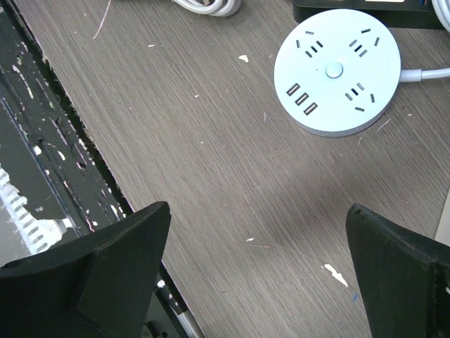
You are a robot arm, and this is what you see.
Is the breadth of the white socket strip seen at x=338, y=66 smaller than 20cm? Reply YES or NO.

YES

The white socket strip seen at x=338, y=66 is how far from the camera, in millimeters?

Measured from the camera, the white socket strip seen at x=338, y=66 is 260mm away.

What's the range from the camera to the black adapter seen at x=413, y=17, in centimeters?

In this image, the depth of the black adapter seen at x=413, y=17 is roughly 26.2cm.

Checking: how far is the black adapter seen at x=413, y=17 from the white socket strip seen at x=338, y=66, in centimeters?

The real-world distance between the black adapter seen at x=413, y=17 and the white socket strip seen at x=338, y=66 is approximately 7.9cm.

